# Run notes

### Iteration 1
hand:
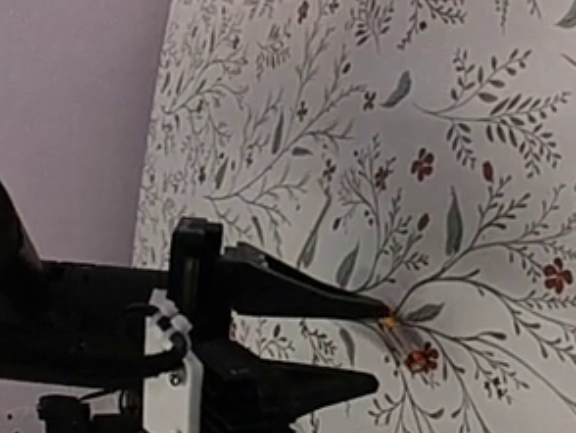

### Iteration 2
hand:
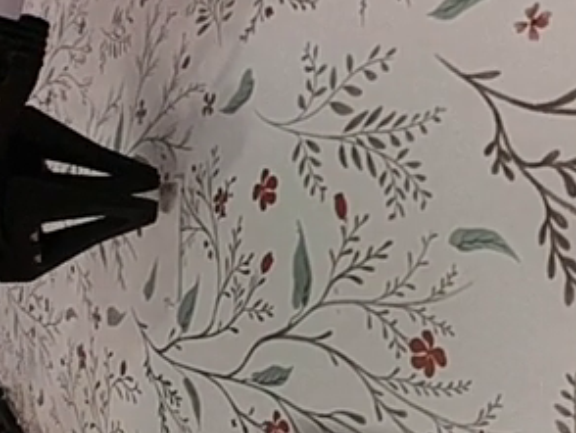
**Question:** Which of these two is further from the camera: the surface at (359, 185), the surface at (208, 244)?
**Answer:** The surface at (208, 244).

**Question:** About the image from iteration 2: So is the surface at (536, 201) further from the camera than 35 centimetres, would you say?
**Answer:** No.

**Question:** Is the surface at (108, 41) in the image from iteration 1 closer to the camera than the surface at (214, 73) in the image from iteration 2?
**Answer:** No.

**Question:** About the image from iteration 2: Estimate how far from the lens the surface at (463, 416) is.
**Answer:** 18.2 centimetres.

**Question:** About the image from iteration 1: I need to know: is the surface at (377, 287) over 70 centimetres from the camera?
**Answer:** No.

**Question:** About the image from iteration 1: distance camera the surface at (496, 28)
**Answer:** 29.1 centimetres.

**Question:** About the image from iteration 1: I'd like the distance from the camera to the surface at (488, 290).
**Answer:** 27.9 centimetres.

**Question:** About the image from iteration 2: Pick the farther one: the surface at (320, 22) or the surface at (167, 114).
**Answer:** The surface at (167, 114).

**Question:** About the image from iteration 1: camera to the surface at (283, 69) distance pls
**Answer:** 49.1 centimetres.

